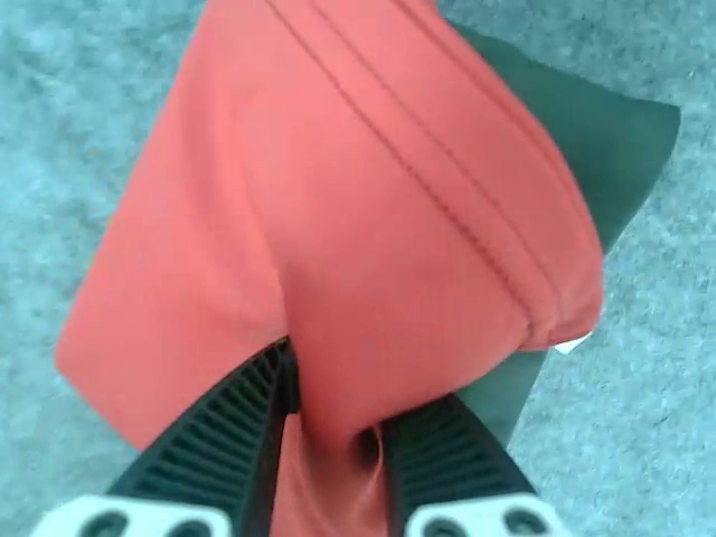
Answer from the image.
### How far is the surface at <77, 154> from me, looking through this camera? I need it in millimeters. Tell me briefly.
I'd estimate 183 mm.

### How far is the dark shirt at pixel <627, 134> from me, looking through this camera? I need it in millimeters. Tell me briefly.
I'd estimate 164 mm.

### How far is the surface at <53, 75> from me, looking through this camera? I need it in millimeters. Tell me briefly.
I'd estimate 175 mm.

### How far is the surface at <478, 404> from me, looking through this camera? I need it in millimeters. Tell me briefly.
I'd estimate 195 mm.

### How far is the surface at <697, 420> from me, looking through this camera? I need it in millimeters. Tell me briefly.
I'd estimate 243 mm.

### How far is the surface at <38, 142> from me, looking through this camera? I need it in millimeters. Tell me briefly.
I'd estimate 181 mm.

### In this picture, how far from the camera is the surface at <531, 443>? I need it in millimeters. Tell me briefly.
It's about 240 mm away.

### In this picture, how far from the camera is the surface at <570, 455>? I need it in millimeters. Tell me briefly.
I'd say 244 mm.

